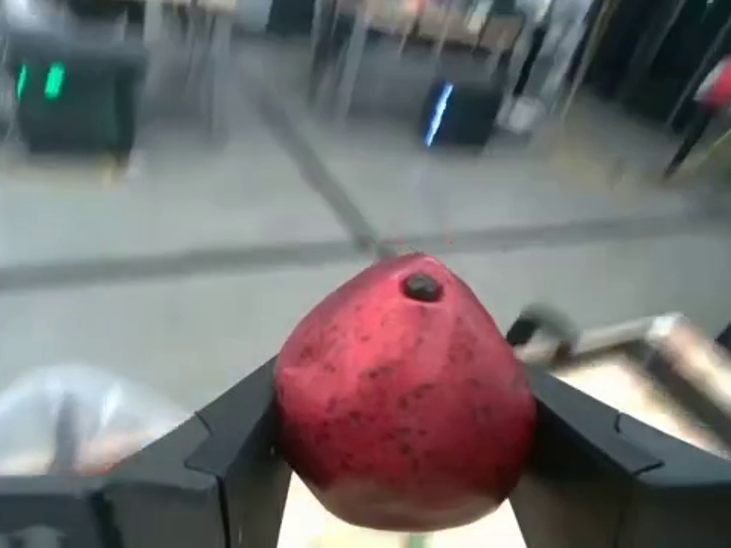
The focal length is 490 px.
**Question:** how far between the spot at <625, 215> and the spot at <597, 376>
(Unit: m)
**Answer:** 3.40 meters

**Question:** How much extra depth does the spot at <221, 201> have over the spot at <597, 376> in m?
**Answer:** The gap is 1.82 meters.

**Question:** How far is the spot at <183, 452> to the spot at <564, 227> in m?
**Answer:** Around 3.47 meters, point to point.

**Question:** What is the direct line distance between the spot at <221, 201> and the spot at <570, 209> in m?
**Answer:** roughly 2.42 meters

**Question:** How much distance separates the camera from the spot at <544, 309> in m?
**Answer:** Estimated at 2.45 meters.

**Question:** What's the distance to the spot at <570, 209> from the camera position in m?
**Answer:** Somewhere near 3.54 meters.

**Question:** Compute the depth of the spot at <564, 227> in camera coordinates. (Unit: m)
**Answer:** Depth: 3.26 meters.

